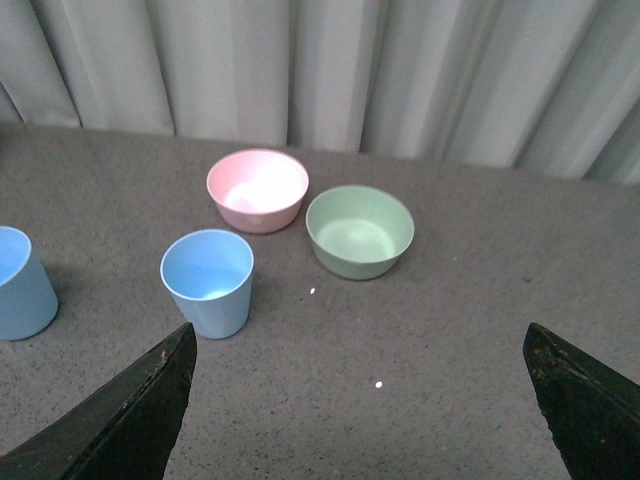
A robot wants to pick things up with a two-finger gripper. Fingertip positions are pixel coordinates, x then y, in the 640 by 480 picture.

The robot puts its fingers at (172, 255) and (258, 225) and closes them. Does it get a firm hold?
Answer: No

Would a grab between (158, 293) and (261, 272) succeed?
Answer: Yes

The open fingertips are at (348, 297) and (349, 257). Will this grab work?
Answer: Yes

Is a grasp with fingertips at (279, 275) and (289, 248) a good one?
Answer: No

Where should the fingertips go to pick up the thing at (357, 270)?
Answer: [[326, 286], [331, 248]]

